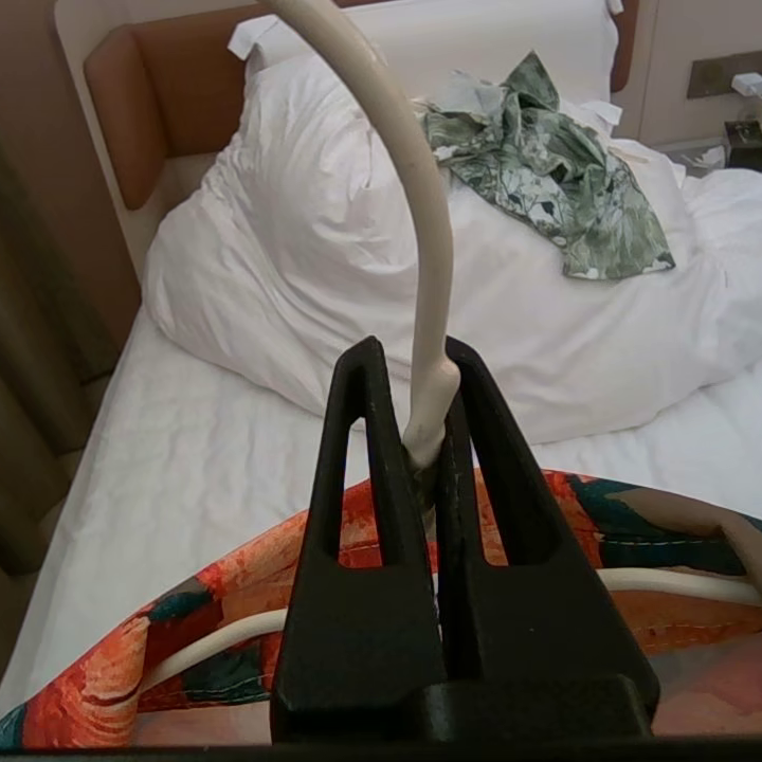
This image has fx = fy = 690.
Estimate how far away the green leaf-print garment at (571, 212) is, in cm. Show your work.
Physical size ~ 35.4 cm
Endpoints: (471, 90), (626, 278)
Size in pixels = sqrt((626 - 471)**2 + (278 - 90)**2) = 244 px
Distance from the camera = focal length * physical size / size in pixels = 690 * 35.4 / 244 = 100.1 cm
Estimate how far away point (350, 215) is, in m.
0.914
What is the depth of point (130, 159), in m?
1.440
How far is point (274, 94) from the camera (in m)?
1.025
